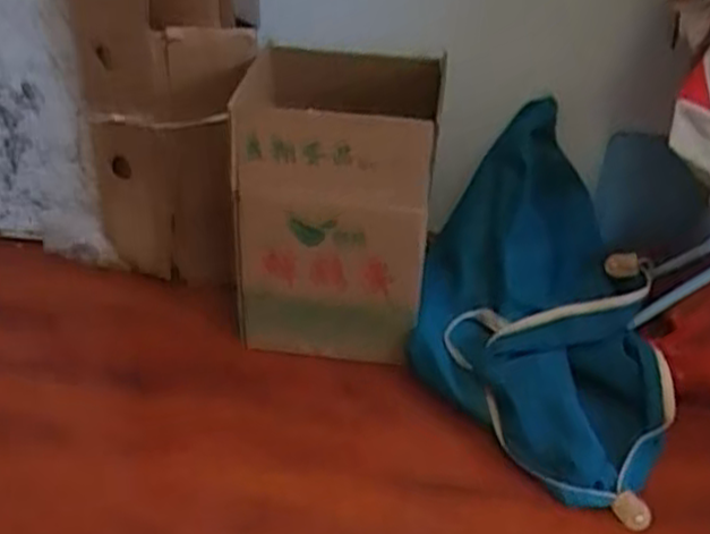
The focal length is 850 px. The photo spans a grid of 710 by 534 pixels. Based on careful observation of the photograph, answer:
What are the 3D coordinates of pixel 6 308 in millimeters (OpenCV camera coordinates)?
(-618, 74, 1506)

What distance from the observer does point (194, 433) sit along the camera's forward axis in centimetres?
135.7

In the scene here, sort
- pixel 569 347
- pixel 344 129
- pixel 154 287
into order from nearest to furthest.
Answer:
pixel 344 129 < pixel 569 347 < pixel 154 287

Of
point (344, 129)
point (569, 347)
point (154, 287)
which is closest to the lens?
point (344, 129)

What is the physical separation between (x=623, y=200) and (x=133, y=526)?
3.245 ft

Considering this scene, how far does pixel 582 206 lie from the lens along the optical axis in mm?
1467

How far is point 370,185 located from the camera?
1306mm

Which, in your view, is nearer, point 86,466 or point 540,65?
point 86,466

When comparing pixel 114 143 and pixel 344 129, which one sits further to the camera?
pixel 114 143

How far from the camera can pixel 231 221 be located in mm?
1462

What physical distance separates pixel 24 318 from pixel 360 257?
59.3 cm

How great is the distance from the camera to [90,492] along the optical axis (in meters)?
1.26

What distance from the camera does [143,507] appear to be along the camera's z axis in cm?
124.4

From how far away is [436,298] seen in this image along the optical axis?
1.60 meters

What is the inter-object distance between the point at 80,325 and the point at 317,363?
0.41m

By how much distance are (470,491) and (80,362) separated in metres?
0.67

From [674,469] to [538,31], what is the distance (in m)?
0.75

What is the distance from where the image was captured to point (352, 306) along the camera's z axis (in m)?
1.44

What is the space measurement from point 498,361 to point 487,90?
47.2 cm

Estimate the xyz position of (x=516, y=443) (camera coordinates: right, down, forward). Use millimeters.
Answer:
(251, 274, 1330)

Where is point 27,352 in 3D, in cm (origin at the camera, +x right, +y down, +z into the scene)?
(-54.0, 14.0, 140.5)

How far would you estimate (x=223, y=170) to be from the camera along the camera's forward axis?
1.42m

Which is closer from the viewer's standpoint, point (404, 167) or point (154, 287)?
point (404, 167)
